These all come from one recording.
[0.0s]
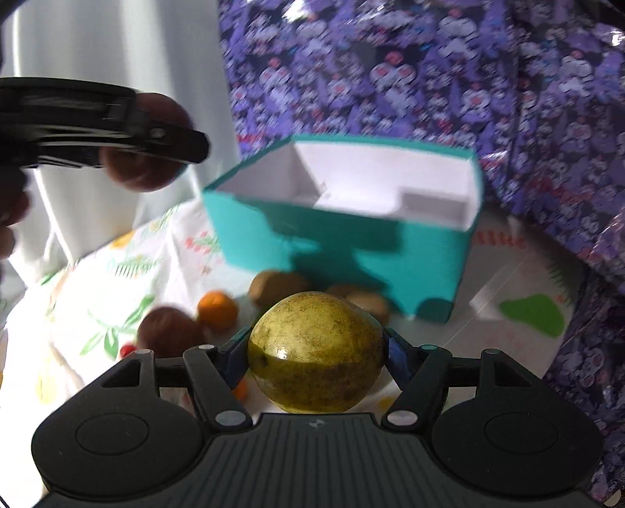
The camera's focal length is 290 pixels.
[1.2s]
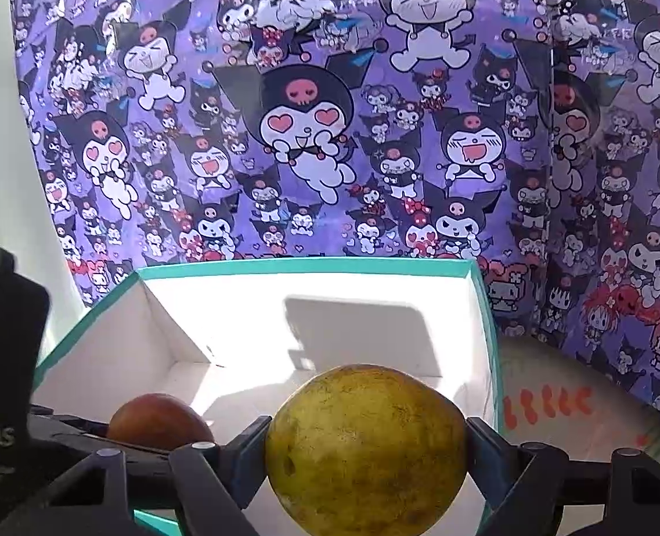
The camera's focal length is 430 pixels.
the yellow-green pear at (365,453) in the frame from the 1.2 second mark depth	99 mm
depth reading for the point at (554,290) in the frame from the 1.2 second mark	308 mm
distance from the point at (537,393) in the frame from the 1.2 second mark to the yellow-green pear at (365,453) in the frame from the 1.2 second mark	263 mm
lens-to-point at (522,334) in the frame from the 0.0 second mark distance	239 mm
